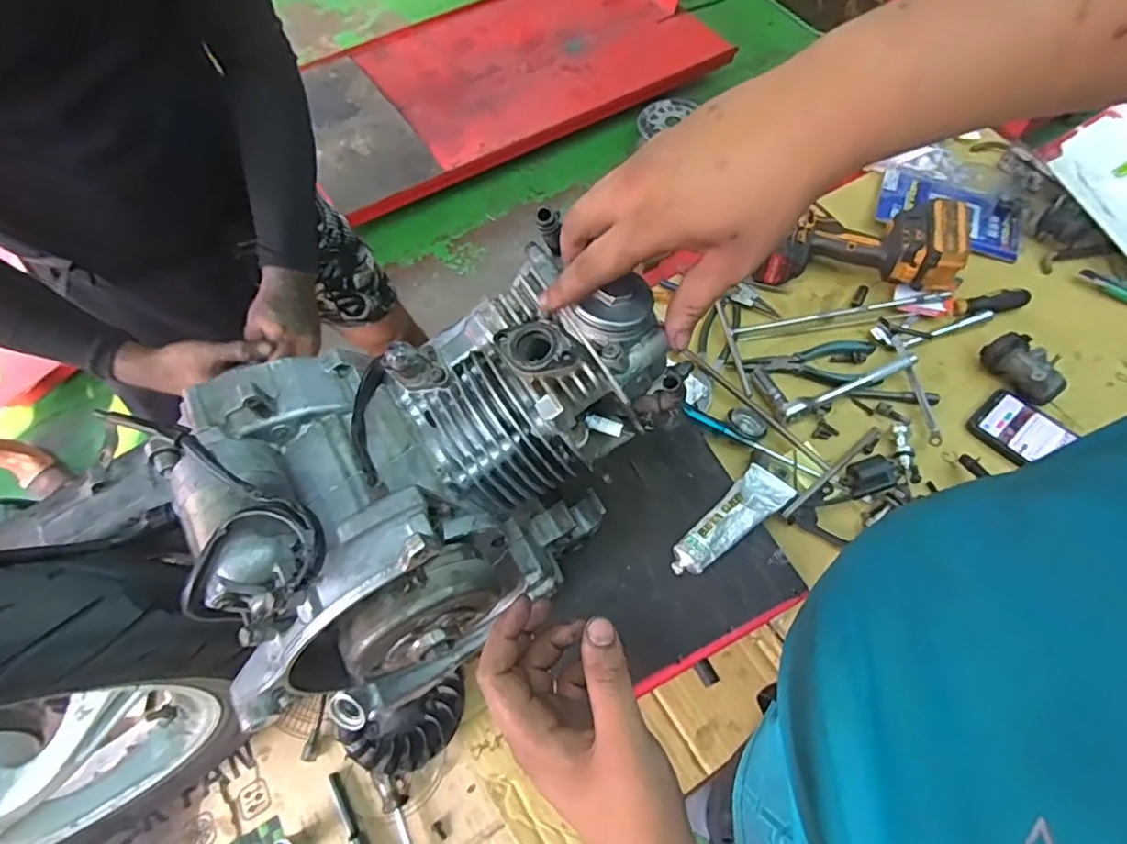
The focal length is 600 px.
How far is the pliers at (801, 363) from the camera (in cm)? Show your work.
Edges: (746, 372), (877, 345)
Physical size across the line of sight ≈ 17.6 cm
Apparent size = √((877 − 746)² + (372 − 345)²) = 134 px
Depth = focal length × physical size / apparent size = 600 × 17.6 / 134 = 78.8 cm
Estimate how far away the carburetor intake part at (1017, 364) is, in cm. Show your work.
Edges: (992, 340), (1058, 396)
Physical size across the line of sight ≈ 11.0 cm
Apparent size = √((1058 − 992)² + (396 − 340)²) = 87 px
Depth = focal length × physical size / apparent size = 600 × 11.0 / 87 = 75.9 cm
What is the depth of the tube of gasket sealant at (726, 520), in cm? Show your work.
Edges: (676, 574), (775, 475)
Physical size across the line of sight ≈ 12.4 cm
Apparent size = √((775 − 676)² + (574 − 475)²) = 140 px
Depth = focal length × physical size / apparent size = 600 × 12.4 / 140 = 53.1 cm
